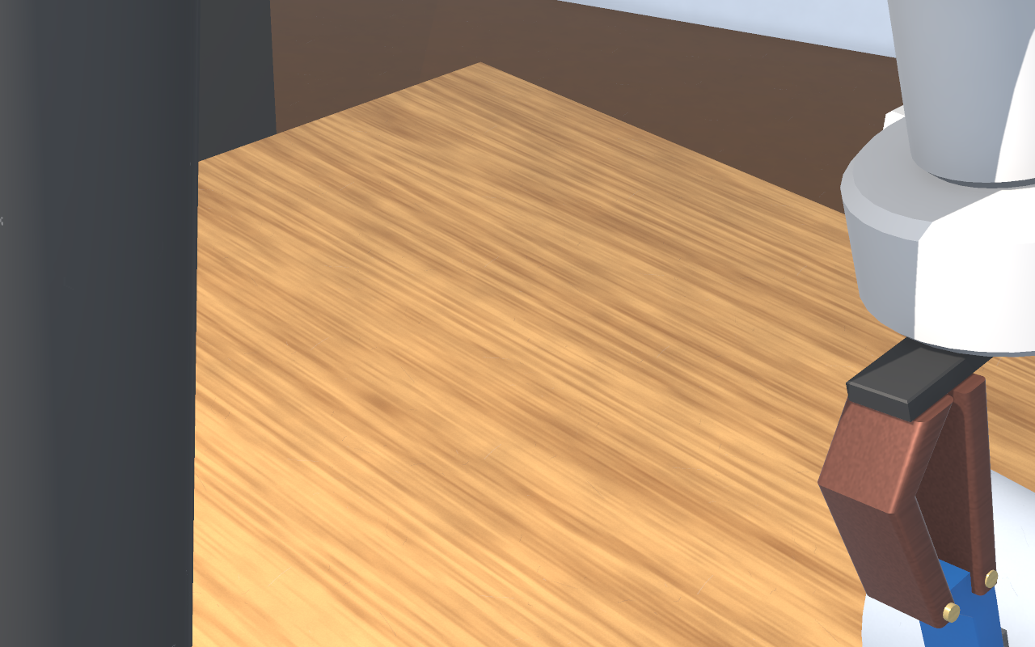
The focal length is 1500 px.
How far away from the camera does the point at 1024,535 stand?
41.8cm

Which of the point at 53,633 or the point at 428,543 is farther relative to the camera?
the point at 428,543

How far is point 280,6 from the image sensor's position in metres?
3.75

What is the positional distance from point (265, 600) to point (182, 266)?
19.48 inches

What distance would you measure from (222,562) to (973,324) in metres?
0.51

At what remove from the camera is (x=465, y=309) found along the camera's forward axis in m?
0.98

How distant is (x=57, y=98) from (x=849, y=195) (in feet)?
0.65

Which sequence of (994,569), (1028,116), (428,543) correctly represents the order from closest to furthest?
(1028,116) < (994,569) < (428,543)

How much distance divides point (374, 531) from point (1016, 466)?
14.51 inches

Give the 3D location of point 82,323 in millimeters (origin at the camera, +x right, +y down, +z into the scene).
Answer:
(-74, 0, 254)

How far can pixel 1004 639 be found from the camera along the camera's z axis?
383mm

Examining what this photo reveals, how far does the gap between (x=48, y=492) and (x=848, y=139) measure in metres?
3.09

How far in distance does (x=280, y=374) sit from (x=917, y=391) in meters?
0.61

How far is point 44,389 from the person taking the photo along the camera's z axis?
0.845 feet

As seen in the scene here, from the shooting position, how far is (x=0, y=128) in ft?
0.76

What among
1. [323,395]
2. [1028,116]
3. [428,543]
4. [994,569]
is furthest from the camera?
[323,395]

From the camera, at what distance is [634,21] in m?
3.77

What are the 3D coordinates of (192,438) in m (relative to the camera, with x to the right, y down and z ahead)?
(-0.066, 0.023, 0.304)

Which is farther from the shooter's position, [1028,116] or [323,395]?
[323,395]

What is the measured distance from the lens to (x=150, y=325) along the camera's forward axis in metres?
0.27

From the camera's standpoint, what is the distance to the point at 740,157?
312.5 centimetres

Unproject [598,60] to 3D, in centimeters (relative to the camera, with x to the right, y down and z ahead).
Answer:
(19.2, -62.2, 354.2)
